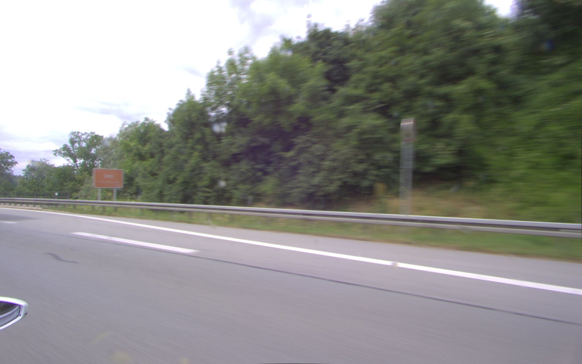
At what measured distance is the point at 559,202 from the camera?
9612mm

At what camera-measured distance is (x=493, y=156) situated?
12.0m

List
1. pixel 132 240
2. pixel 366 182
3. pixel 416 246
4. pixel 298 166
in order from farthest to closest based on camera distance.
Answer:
pixel 298 166
pixel 366 182
pixel 132 240
pixel 416 246

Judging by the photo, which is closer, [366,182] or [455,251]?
[455,251]

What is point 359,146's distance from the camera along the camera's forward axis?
13.6 metres

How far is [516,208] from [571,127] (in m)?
3.70

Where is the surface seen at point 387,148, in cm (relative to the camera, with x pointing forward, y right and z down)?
(1372, 445, -172)

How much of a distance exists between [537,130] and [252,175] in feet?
42.5

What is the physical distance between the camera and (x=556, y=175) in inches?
420

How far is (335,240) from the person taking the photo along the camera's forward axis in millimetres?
8989

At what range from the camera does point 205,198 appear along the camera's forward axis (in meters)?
18.3

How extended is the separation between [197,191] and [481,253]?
15.7 m

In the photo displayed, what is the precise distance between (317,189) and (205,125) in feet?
30.0

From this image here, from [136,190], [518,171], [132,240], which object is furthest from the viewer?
[136,190]

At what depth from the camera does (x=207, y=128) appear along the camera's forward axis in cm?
1915

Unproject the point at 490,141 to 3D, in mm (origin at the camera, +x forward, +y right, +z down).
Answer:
(12244, 8204, -1824)

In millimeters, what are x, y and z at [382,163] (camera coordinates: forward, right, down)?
(13061, 4025, -995)

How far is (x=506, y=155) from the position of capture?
467 inches

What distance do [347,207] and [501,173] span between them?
6.23 m

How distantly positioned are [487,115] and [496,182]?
9.37ft

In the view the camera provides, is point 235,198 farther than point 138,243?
Yes

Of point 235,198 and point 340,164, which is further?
point 235,198

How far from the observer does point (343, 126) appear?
14.4 metres
